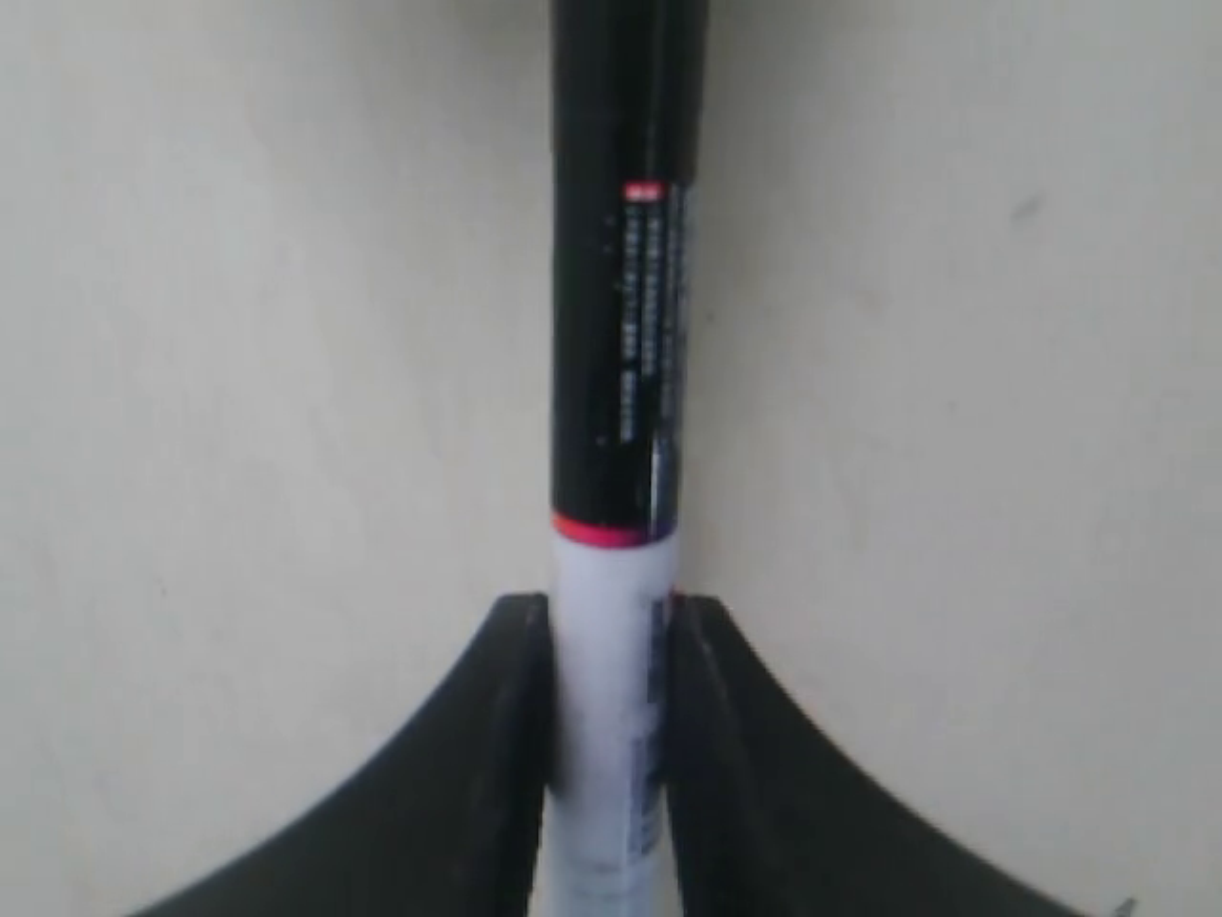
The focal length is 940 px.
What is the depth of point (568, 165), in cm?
8.7
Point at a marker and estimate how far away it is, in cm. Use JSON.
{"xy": [625, 56], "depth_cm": 8.2}
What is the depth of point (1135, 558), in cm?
12.1
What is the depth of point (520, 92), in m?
0.11
